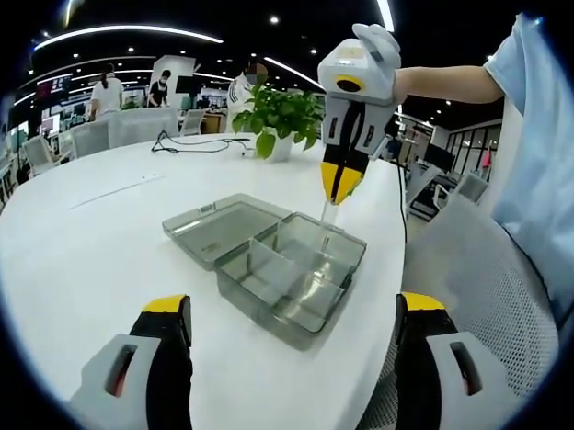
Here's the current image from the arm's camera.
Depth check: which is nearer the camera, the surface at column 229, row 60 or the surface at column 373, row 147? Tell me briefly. The surface at column 373, row 147 is nearer.
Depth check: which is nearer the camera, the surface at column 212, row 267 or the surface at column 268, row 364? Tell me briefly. The surface at column 268, row 364 is nearer.
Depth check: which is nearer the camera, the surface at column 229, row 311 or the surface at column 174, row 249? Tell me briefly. The surface at column 229, row 311 is nearer.
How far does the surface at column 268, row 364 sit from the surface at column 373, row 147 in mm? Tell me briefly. 234 mm or so.
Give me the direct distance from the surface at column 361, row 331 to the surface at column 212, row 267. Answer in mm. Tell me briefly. My estimate is 171 mm.
